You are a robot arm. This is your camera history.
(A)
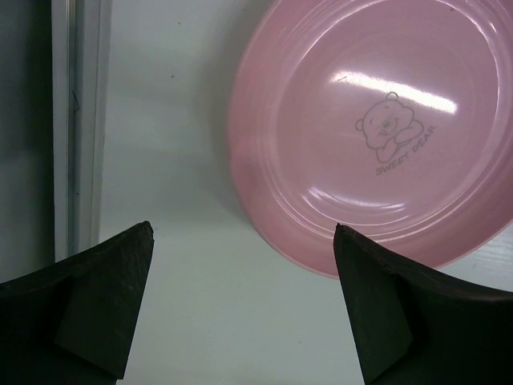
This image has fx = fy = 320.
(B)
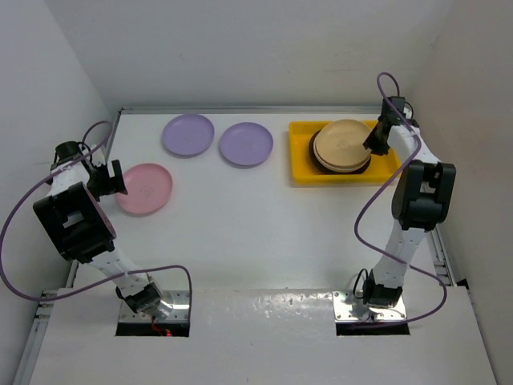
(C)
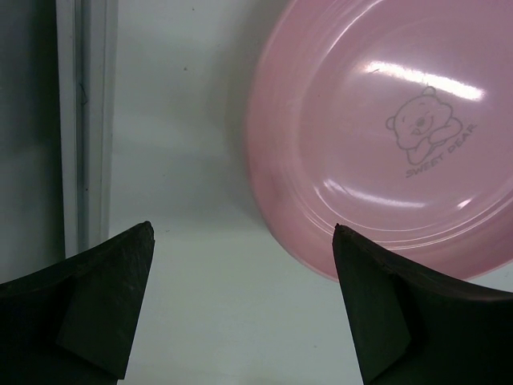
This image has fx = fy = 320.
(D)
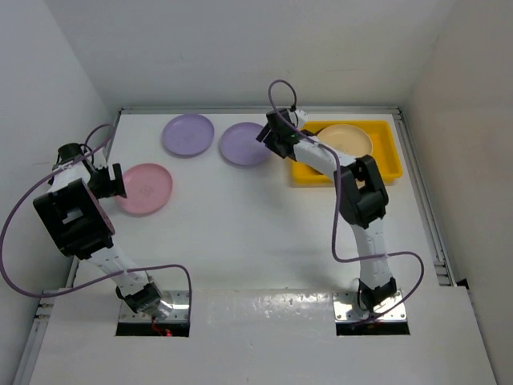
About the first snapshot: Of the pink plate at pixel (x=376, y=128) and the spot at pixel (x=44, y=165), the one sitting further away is the spot at pixel (x=44, y=165).
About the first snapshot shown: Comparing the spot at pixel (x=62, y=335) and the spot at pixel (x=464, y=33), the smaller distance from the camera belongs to the spot at pixel (x=62, y=335).
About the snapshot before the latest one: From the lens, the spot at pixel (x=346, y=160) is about 0.18 m away.
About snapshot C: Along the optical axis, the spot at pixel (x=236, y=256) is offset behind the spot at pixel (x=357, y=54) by 0.06 m.
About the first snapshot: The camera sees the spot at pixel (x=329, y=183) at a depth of 0.20 m.
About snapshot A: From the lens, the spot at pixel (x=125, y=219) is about 0.21 m away.
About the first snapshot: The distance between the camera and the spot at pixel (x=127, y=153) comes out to 0.19 m.
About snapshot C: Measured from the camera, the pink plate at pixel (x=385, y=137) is 0.17 m away.
